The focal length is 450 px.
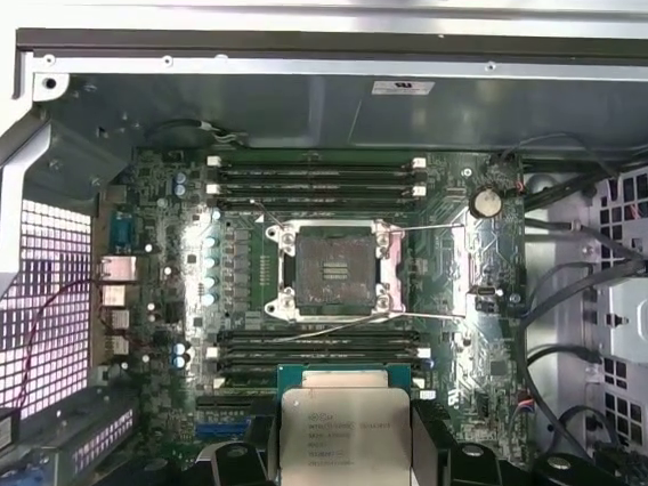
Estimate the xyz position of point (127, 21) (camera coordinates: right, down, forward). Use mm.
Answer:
(-160, -180, 362)

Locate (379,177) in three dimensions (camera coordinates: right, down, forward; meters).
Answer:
(0.042, -0.049, 0.341)

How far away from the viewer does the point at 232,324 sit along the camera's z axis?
1.091 feet

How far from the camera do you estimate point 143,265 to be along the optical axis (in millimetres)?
322

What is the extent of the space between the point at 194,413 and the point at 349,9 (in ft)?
1.12

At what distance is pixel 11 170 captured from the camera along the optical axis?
19.9 cm

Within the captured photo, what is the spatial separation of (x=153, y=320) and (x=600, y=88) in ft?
0.99

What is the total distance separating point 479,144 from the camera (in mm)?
335

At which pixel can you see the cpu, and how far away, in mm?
(345, 445), 143 mm

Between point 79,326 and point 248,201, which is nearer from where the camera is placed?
point 79,326

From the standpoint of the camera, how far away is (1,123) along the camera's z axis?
0.616ft

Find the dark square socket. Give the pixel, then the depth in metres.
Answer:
[333, 266], 0.335 metres

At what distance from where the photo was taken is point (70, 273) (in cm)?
26.8

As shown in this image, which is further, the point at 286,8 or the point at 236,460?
the point at 286,8

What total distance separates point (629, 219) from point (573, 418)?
15.7 centimetres

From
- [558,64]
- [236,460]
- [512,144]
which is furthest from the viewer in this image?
[512,144]

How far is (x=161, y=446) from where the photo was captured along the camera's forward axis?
0.33 meters

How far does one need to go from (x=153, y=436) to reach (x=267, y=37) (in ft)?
0.93

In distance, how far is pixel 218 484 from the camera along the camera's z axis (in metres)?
0.09
